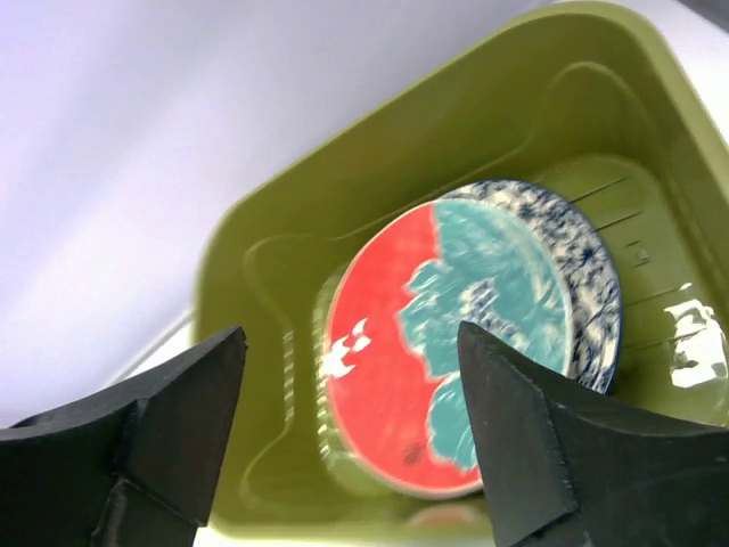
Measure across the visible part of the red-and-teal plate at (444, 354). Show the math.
Physical size ≈ 20.8 cm
Edge pixels: (357, 455), (525, 226)
Apparent size = sqrt((525 - 357)^2 + (455 - 226)^2) = 284 px
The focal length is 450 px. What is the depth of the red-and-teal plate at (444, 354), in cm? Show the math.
Distance = focal length * physical size / apparent size = 450 * 20.8 / 284 = 33.0 cm
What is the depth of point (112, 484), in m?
0.07
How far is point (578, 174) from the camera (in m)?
0.37
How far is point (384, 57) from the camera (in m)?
0.49
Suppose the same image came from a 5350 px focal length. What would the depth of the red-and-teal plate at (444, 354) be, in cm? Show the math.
Distance = focal length * physical size / apparent size = 5350 * 20.8 / 284 = 391.8 cm
